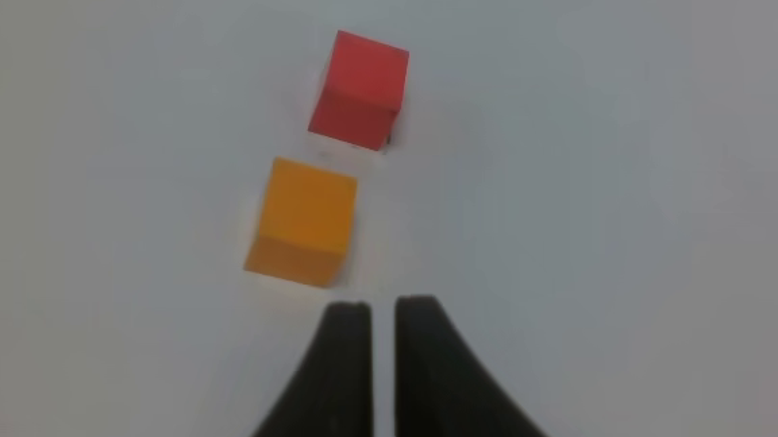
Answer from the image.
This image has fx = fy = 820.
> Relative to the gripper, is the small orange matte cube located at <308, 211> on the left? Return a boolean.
True
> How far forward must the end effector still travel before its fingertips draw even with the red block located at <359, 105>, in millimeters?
279 mm
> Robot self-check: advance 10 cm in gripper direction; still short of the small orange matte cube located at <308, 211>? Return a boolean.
True
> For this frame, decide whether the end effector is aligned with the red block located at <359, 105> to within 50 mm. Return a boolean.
False
